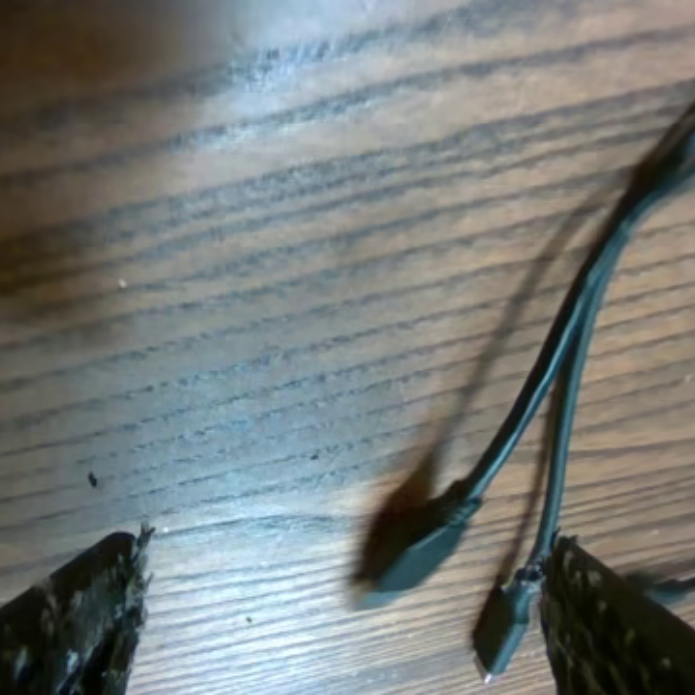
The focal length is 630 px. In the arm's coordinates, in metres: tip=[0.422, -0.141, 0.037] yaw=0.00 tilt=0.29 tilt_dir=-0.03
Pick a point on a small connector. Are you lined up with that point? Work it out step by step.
Small connector: at (500, 626)
Going straight down, the gripper lands at: (287, 415)
Offset right in the image ≈ 0.062 m
Offset up in the image ≈ -0.087 m
Image right, in the arm's axes = (cos(yaw), sin(yaw)) = (cos(0.00), sin(0.00)) = (1.000, 0.000)
Image up, in the arm's axes = (-sin(yaw), cos(yaw)) = (0.000, 1.000)
Move = offset right × image right + offset up × image up = 0.062 × (1.000, 0.000) + (-0.087) × (0.000, 1.000) = (0.062, -0.087) m
New position = tip + move = (0.422, -0.141) + (0.062, -0.087) = (0.484, -0.228) m
Length of the move = √(0.062² + (-0.087)²) = 0.107 m
Lined up (within 0.02 m)? 0.107 ≥ 0.02, so no
